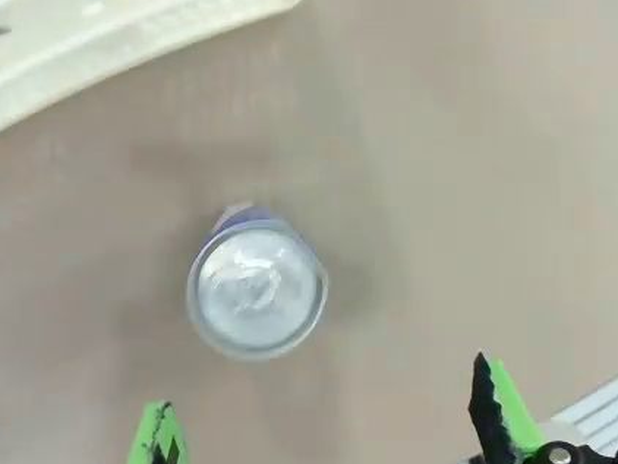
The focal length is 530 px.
required jaw opening for the can seen at (258, 281) ... 5.3 centimeters
camera range to the can seen at (258, 281) ... 20.1 centimeters
